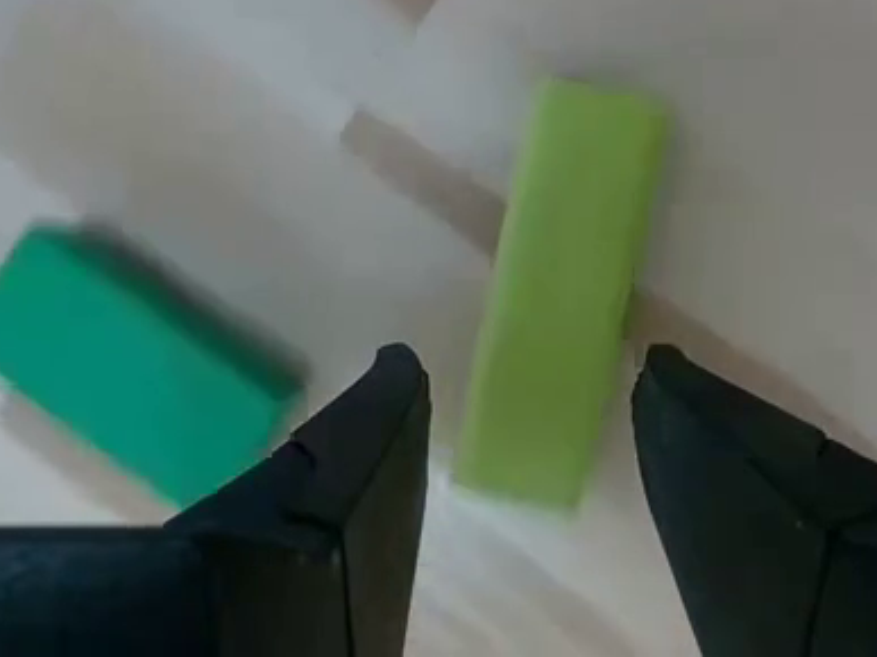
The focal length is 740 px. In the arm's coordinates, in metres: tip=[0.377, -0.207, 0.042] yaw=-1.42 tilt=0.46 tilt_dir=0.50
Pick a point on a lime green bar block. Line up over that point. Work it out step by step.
Lime green bar block: at (576, 218)
Spot straight below the gripper: (537, 373)
Gap right in the image ≈ 0.007 m
Gap up in the image ≈ 0.027 m
Image right, in the arm's axes = (cos(yaw), sin(yaw)) = (cos(-1.42), sin(-1.42)) = (0.150, -0.989)
Image up, in the arm's axes = (-sin(yaw), cos(yaw)) = (0.989, 0.150)
Move = gap right × image right + gap up × image up = 0.007 × (0.150, -0.989) + 0.027 × (0.989, 0.150) = (0.028, -0.003) m
New position = tip + move = (0.377, -0.207) + (0.028, -0.003) = (0.405, -0.210) m
Distance to move = √(0.028² + (-0.003)²) = 0.028 m
Lined up already (within 0.02 m)? 0.028 ≥ 0.02, so no
